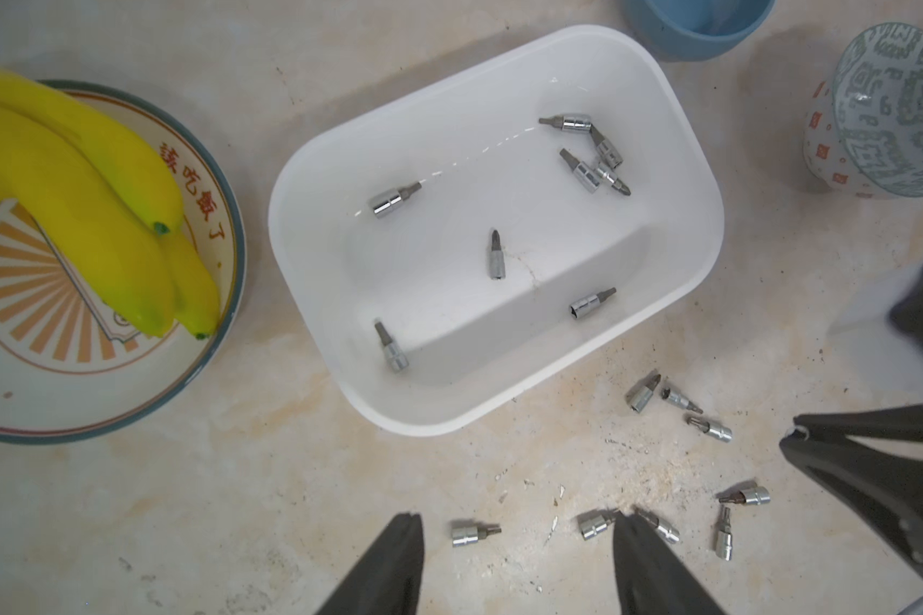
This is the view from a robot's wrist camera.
| the storage box_width | 6 in |
| the storage box actual length | 10 in |
| camera depth of the storage box | 8 in |
| line length the plate at x=202, y=200 to the grey patterned bowl at x=908, y=104 | 20 in |
